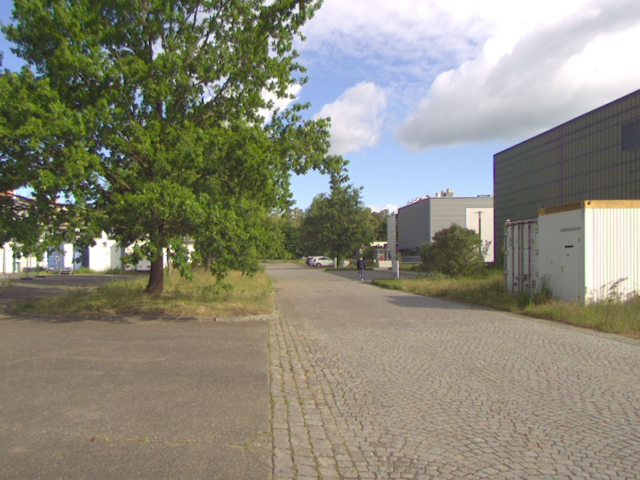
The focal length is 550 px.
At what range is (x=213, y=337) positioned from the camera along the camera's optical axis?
9.94 metres

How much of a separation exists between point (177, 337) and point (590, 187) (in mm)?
35336

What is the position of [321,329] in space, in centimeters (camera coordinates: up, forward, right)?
(-183, 1167, 1)

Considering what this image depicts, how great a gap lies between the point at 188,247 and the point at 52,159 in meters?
4.87

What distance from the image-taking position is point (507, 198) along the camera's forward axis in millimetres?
50856

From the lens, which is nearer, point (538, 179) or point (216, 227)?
point (216, 227)

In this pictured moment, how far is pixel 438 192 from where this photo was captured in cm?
7757

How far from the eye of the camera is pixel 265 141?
14.1 meters

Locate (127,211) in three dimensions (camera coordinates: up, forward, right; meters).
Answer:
(0.59, 11.35, -4.15)

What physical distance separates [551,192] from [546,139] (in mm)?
3957

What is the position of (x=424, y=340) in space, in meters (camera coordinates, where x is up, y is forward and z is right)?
(-1.74, 10.11, 1.83)

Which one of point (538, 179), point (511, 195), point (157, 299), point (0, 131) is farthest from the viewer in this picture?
point (511, 195)

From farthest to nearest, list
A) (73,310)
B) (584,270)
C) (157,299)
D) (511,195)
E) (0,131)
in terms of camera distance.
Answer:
1. (511,195)
2. (584,270)
3. (157,299)
4. (73,310)
5. (0,131)

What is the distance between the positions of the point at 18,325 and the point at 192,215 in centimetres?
455

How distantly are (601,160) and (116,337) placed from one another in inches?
1403

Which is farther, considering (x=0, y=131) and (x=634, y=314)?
(x=634, y=314)

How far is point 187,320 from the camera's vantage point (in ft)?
42.4

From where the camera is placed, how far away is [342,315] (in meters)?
14.2

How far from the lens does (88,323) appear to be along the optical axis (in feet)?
39.0

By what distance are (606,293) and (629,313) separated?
7.59ft

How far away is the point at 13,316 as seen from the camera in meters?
12.9

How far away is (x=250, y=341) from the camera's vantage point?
31.7 ft
